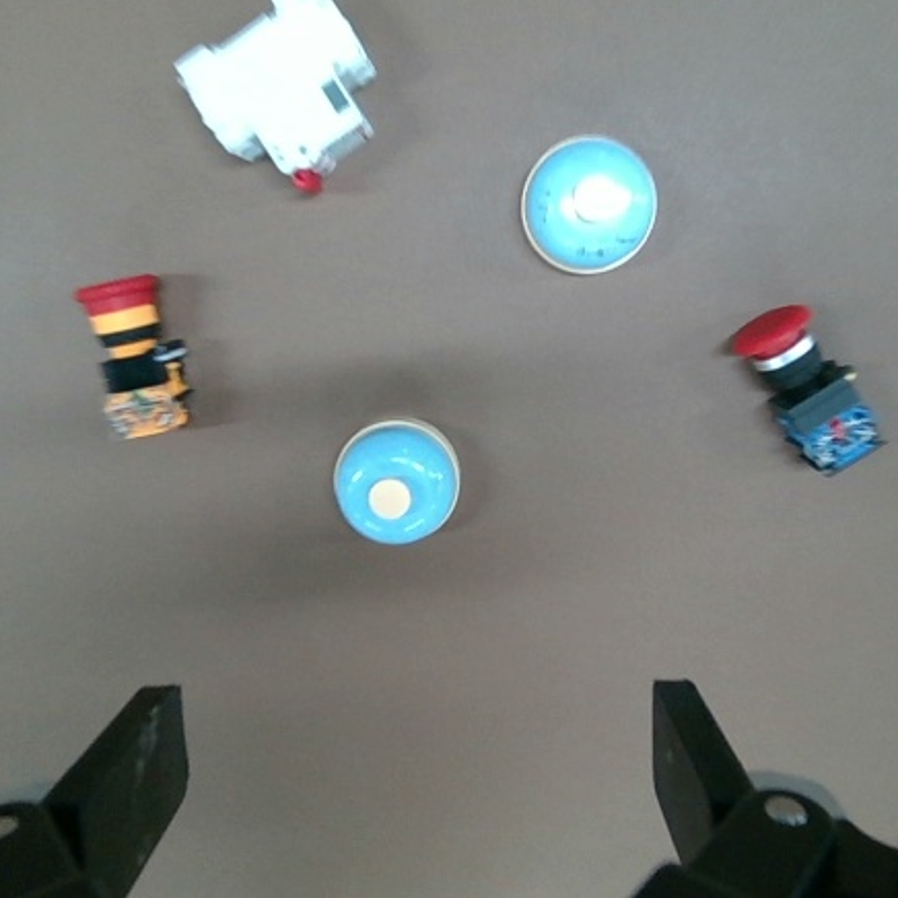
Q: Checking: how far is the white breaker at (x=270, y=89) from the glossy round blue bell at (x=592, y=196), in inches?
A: 5.9
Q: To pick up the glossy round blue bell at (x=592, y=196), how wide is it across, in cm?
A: 6.1
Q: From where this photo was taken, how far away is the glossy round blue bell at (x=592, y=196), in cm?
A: 35.0
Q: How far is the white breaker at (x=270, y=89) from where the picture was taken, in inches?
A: 13.9
